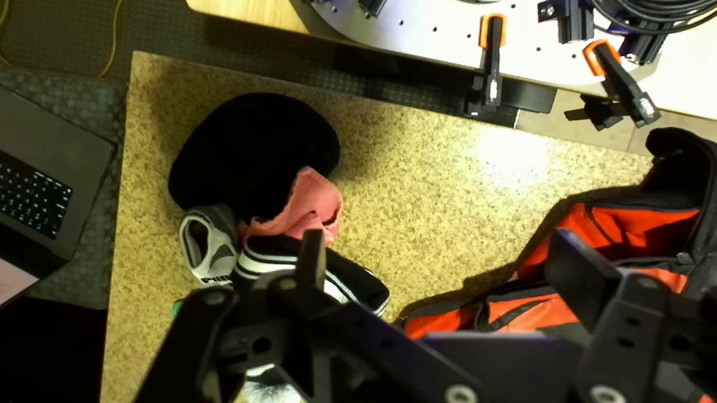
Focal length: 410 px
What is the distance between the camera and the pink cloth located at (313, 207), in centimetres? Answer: 50.2 centimetres.
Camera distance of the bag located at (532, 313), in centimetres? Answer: 47.8 centimetres.
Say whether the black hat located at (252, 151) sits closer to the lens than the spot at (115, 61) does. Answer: Yes.
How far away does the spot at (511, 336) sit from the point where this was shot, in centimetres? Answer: 9.7 centimetres.
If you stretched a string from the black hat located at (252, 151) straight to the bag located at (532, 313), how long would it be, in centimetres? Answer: 36.9 centimetres.
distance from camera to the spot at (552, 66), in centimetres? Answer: 46.6 centimetres.
